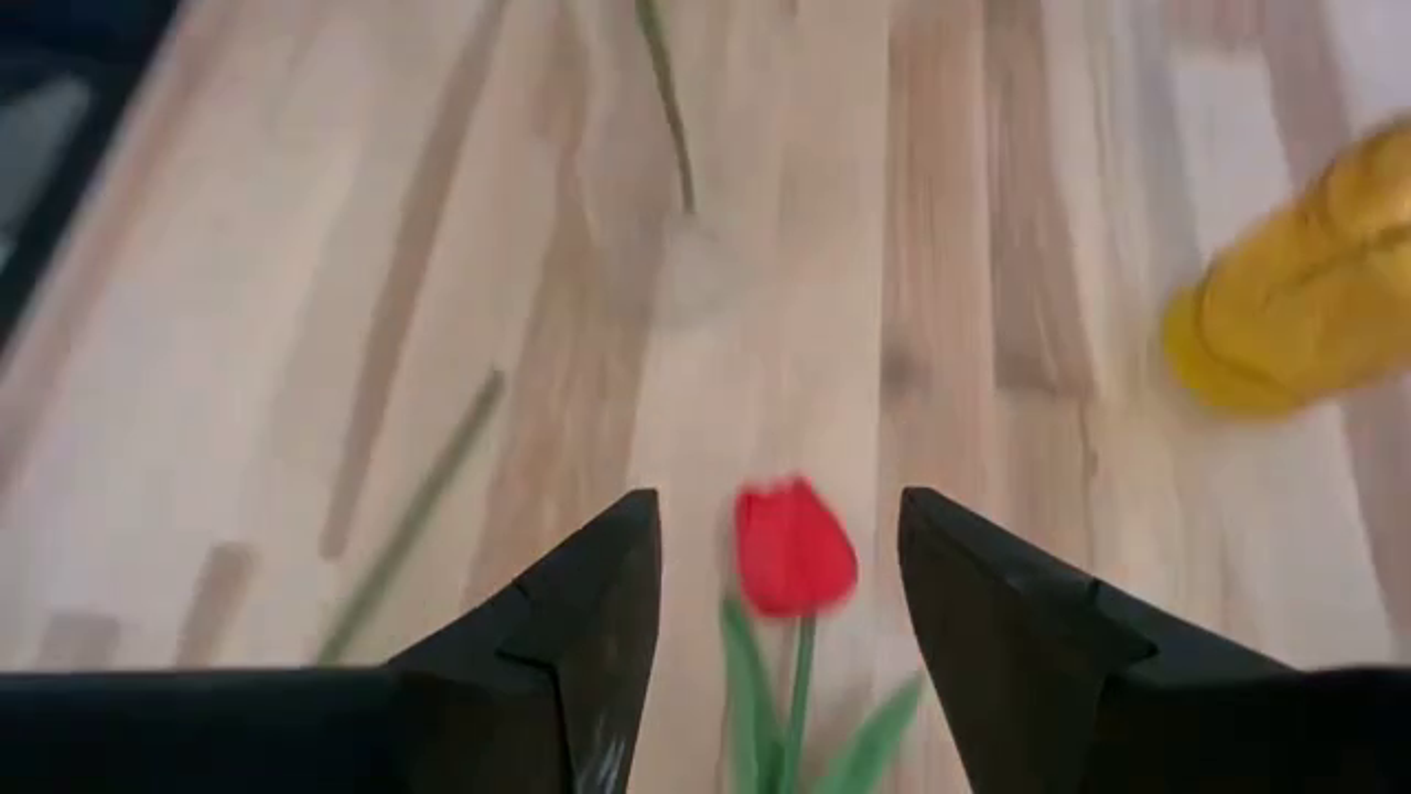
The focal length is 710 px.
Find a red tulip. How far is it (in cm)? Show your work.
Location: (790, 539)
Endpoints: (779, 483), (807, 614)
Span in the image = √((807 − 779)² + (614 − 483)²) = 134 px
Physical span ≈ 4.3 cm
Distance from the camera = focal length × physical span ÷ span in the image = 710 × 4.3 ÷ 134 = 22.8 cm
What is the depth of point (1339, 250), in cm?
19.8
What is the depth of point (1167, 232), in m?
0.298
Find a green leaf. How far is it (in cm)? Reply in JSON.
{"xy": [865, 753], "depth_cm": 22.0}
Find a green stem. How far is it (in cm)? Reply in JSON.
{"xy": [805, 625], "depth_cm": 23.6}
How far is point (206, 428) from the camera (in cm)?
26.2
